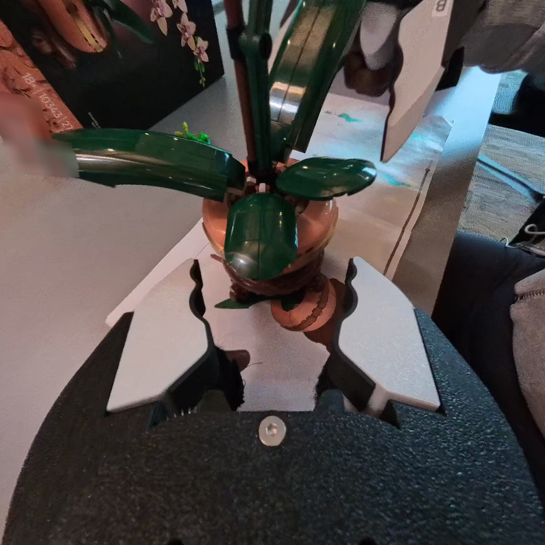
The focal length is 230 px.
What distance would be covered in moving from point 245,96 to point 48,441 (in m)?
0.12

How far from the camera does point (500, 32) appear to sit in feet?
0.62

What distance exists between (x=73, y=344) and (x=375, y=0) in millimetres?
319

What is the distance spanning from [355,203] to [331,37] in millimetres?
134

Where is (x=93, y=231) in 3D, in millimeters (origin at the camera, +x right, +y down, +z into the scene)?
(-172, -40, 219)

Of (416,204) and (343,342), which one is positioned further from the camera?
(416,204)

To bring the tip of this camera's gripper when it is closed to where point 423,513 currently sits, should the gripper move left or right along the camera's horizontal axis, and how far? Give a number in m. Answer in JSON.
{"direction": "right", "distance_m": 0.026}

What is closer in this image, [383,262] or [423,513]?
[423,513]

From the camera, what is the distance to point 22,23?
0.18 meters

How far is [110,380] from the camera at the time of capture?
6.4cm

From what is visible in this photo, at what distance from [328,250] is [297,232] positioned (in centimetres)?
8.5

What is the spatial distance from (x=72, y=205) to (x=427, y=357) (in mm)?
318

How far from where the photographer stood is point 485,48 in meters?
0.20

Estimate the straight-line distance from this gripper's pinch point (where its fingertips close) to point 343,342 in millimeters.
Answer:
80

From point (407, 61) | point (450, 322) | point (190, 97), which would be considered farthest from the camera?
point (190, 97)

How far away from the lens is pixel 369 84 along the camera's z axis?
199mm

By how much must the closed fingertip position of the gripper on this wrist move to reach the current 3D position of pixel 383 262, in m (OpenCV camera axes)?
(0.092, 0.001, 0.045)

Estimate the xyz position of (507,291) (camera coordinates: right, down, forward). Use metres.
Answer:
(0.290, 0.024, 0.282)

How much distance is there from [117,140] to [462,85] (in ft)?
1.48

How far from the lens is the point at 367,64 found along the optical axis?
0.613 ft

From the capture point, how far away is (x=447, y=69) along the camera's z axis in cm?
18.2

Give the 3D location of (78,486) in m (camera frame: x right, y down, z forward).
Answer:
(-0.039, 0.043, 0.045)

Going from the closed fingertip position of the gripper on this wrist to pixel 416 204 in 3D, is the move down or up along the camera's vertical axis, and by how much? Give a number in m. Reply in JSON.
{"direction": "up", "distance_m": 0.056}

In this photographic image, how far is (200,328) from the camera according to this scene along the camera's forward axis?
0.262 feet

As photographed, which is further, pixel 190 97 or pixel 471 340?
pixel 190 97

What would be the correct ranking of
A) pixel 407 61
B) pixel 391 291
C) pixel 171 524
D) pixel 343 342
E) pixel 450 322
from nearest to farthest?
pixel 171 524, pixel 343 342, pixel 391 291, pixel 407 61, pixel 450 322

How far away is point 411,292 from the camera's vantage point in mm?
176
